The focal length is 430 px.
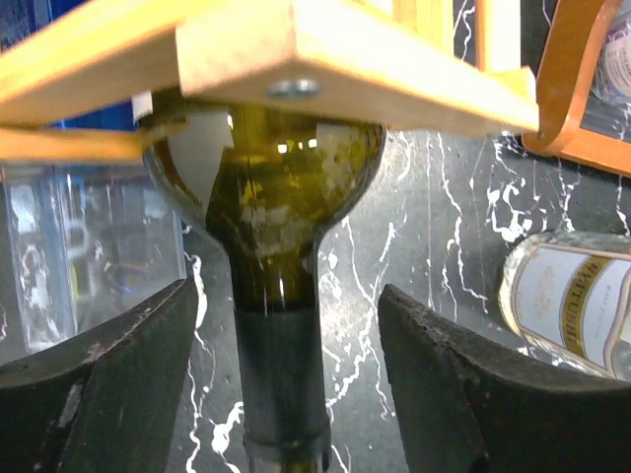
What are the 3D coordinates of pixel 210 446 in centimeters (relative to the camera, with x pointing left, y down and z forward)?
(7.4, 14.7, 29.1)

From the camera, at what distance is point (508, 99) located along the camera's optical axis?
0.344 ft

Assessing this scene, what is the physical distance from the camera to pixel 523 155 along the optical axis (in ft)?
1.021

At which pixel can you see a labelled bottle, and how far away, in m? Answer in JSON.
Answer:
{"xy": [600, 306], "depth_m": 0.227}

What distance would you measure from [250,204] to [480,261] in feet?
0.808

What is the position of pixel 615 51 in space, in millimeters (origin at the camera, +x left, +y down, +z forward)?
(-180, -111, 264)

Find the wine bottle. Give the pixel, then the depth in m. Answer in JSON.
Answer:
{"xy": [265, 197], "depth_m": 0.109}

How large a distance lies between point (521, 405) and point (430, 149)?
0.848 feet

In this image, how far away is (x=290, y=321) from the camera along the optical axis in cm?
12.6

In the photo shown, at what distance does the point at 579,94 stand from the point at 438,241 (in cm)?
12.4

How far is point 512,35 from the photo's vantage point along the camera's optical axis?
0.131m

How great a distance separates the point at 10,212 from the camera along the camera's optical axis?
18.8cm

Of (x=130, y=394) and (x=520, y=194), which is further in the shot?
(x=520, y=194)

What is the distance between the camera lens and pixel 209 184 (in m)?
0.109

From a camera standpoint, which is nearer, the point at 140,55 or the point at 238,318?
the point at 140,55

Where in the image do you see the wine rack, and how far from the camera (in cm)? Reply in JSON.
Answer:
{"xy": [355, 59], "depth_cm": 5.0}

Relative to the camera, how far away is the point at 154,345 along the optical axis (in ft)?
0.334

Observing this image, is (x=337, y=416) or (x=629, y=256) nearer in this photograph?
(x=629, y=256)

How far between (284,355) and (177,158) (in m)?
0.064

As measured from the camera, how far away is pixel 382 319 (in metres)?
0.142

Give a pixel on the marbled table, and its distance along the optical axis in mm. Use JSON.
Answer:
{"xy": [453, 227], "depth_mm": 307}
